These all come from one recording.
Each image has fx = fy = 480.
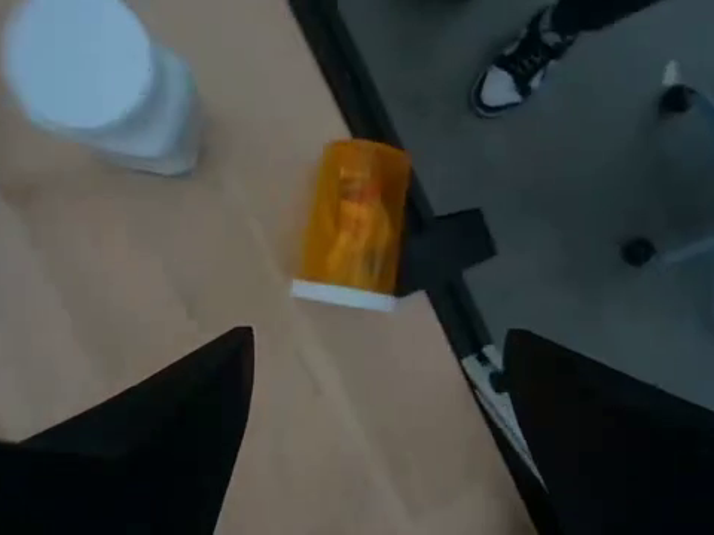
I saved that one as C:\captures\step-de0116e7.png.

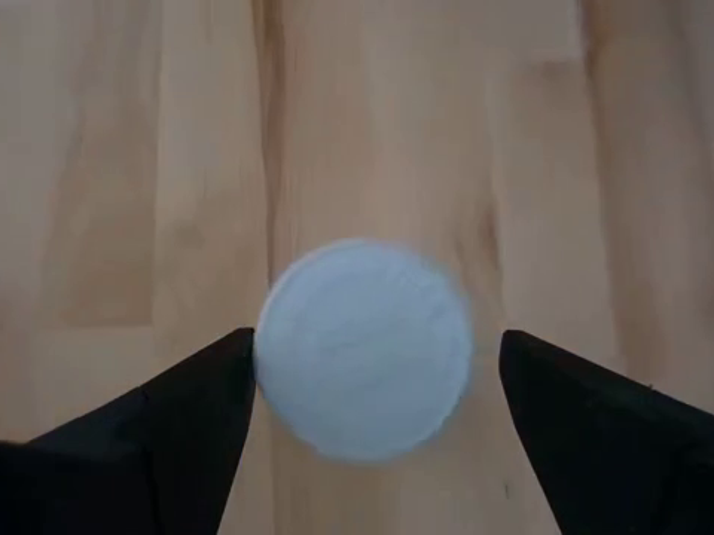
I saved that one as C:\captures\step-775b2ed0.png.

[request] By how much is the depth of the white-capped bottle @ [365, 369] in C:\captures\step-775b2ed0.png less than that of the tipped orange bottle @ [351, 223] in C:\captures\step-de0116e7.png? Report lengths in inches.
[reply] 4.0 inches.
